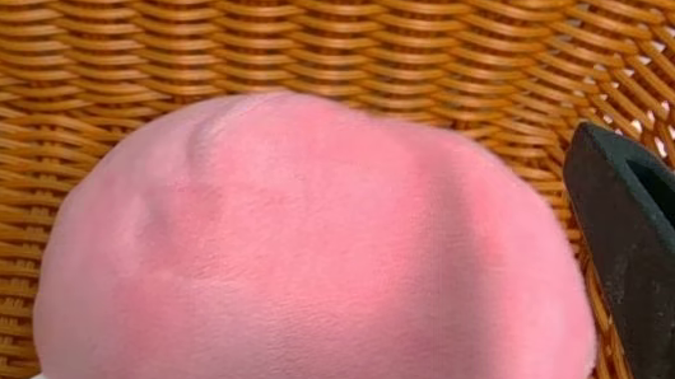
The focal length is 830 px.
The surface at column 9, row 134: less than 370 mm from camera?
Yes.
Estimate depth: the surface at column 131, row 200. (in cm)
17.3 cm.
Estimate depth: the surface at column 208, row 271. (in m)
About 0.161 m from the camera.
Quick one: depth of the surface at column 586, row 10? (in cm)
24.7 cm from the camera.
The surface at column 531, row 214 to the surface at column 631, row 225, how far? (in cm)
roughly 8.2 cm
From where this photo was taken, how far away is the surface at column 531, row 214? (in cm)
It's roughly 19.3 cm from the lens.
